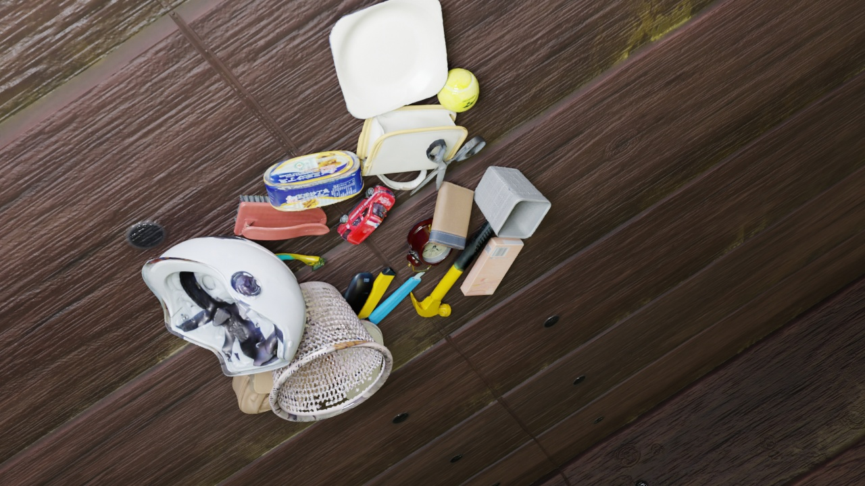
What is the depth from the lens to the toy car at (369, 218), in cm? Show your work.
Edge pixels: (390, 189), (343, 239)
Real size across the line of sight ≈ 11.9 cm
Apparent size = √((390 − 343)² + (239 − 189)²) = 69 px
Focal length ≈ 620 px
Depth = focal length × real size / apparent size = 620 × 11.9 / 69 = 106.9 cm
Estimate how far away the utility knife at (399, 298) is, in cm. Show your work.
Edge pixels: (371, 322), (424, 272)
Real size across the line of sight ≈ 15.4 cm
Apparent size = √((424 − 371)² + (322 − 272)²) = 73 px
Depth = focal length × real size / apparent size = 620 × 15.4 / 73 = 130.8 cm
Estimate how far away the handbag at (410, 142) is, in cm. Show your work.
Edge pixels: (358, 140), (465, 140)
Real size across the line of sight ≈ 17.5 cm
Apparent size = 465 − 358 = 107 px
Depth = focal length × real size / apparent size = 620 × 17.5 / 107 = 101.4 cm
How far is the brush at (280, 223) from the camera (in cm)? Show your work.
Edge pixels: (236, 215), (328, 229)
Real size across the line of sight ≈ 14.8 cm
Apparent size = √((328 − 236)² + (229 − 215)²) = 93 px
Depth = focal length × real size / apparent size = 620 × 14.8 / 93 = 98.7 cm
